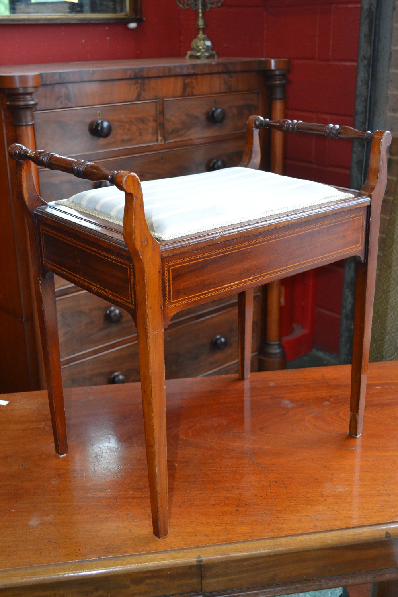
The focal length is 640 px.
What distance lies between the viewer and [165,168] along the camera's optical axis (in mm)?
1795

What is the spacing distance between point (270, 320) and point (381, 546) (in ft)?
3.85

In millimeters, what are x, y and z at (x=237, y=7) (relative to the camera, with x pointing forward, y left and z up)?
(2270, -136, 1037)

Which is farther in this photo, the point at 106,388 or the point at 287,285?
the point at 287,285

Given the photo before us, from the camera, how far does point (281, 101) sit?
77.4 inches

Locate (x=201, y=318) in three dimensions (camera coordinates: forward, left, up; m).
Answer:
(2.01, -0.01, -0.06)

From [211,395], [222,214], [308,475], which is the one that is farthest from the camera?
[211,395]

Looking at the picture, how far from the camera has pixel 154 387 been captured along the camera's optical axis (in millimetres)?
960

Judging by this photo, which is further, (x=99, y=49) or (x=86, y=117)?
(x=99, y=49)

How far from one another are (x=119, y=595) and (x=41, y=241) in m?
0.62

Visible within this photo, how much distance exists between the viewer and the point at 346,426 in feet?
4.53

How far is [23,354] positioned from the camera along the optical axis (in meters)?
1.74

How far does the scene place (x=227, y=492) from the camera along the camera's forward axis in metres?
1.16

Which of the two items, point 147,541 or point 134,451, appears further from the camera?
point 134,451

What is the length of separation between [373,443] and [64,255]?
28.8 inches

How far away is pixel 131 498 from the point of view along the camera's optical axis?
1159 mm

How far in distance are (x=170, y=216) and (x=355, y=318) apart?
50 cm

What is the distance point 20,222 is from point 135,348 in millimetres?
521

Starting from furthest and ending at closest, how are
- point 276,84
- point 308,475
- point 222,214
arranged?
point 276,84, point 308,475, point 222,214

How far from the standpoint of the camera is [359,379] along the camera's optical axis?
1.30 metres

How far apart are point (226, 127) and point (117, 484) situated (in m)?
1.13

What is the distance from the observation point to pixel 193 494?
1158mm

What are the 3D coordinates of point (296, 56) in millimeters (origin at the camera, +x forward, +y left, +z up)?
(2162, -331, 823)
